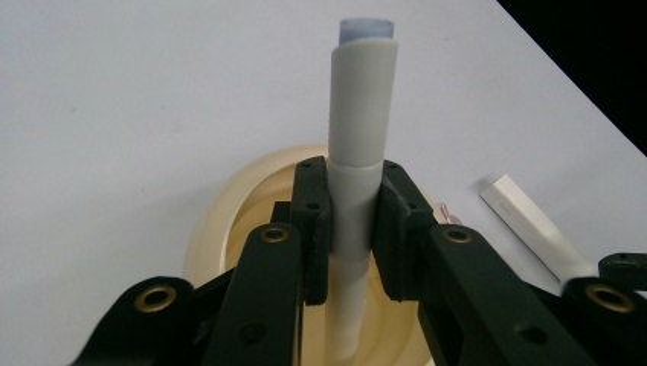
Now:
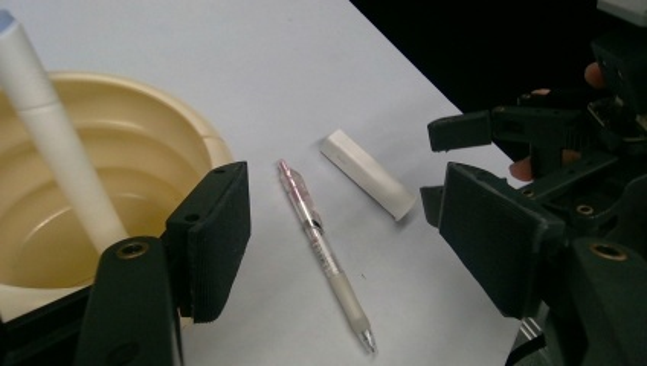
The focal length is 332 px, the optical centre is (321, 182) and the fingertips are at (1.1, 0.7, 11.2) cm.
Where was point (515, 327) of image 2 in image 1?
out of view
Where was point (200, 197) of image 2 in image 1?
[493, 311]
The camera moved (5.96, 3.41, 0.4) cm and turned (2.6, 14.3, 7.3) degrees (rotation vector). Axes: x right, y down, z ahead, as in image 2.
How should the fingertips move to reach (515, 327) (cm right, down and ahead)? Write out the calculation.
Same point in image 1: out of view, so can't triangulate
Estimated depth ≈ 27.1 cm
Right of the camera ≈ 16.0 cm
Down from the camera ≈ 12.0 cm
From the fingertips = (right, down, depth) - fingertips = (16.0, 12.0, 27.1) - (1.1, 0.7, 11.2) = (14.9, 11.3, 15.9) cm
Is that point where the fingertips would close? no
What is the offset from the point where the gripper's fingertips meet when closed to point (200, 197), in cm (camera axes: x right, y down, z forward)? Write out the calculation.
Same point in image 1: (493, 311)
Lens distortion: small
Corrected for the turn = (493, 311) rotated by (-2.6, -14.3, -7.3) degrees = (414, 299)
Parallax in x = 414 - 200 = 214 px
Pixels from centre = 414 - 321 = 93 px
Depth = (focal length × move right - pixels from centre × move ahead) / parallax = (332 × 5.96 - 93 × 0.4) / 214 = (1978.72 - 37.2) / 214 = 1941.52 / 214 = 9.1 cm
Right of the camera = (x - centre x) × depth / focal length = (200 - 321) × 9.1 / 332 = -3.3 cm
Down from the camera = (y - centre y) × depth / focal length = (197 - 182) × 9.1 / 332 = 0.4 cm
From the fingertips = (right, down, depth) - fingertips = (-3.3, 0.4, 9.1) - (1.1, 0.7, 11.2) = (-4.4, -0.3, -2.1) cm
Is that point where the fingertips would close? maybe
